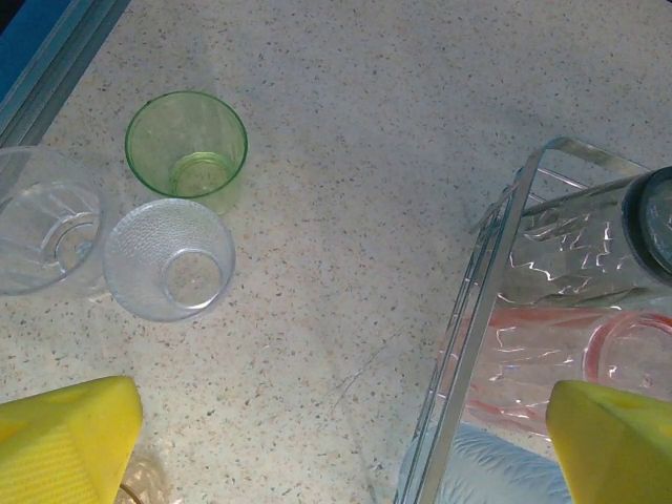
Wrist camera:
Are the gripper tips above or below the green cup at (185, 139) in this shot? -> below
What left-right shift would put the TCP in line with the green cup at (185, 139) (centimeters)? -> 12 centimeters left
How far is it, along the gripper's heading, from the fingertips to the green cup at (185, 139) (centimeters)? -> 25 centimeters
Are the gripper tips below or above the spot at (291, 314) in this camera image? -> below
